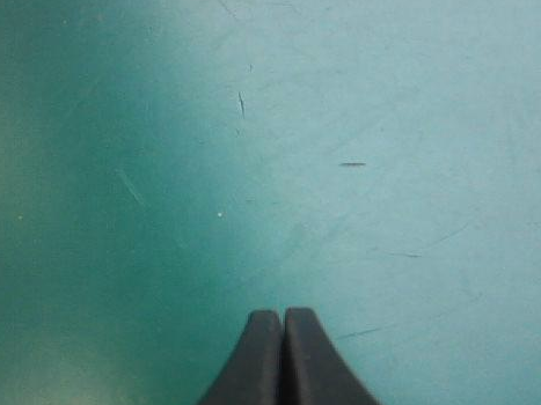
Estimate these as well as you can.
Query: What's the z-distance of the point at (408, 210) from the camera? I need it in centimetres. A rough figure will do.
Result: 19 centimetres, roughly.
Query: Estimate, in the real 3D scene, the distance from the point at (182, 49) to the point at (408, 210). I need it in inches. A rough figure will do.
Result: That's roughly 4 inches.
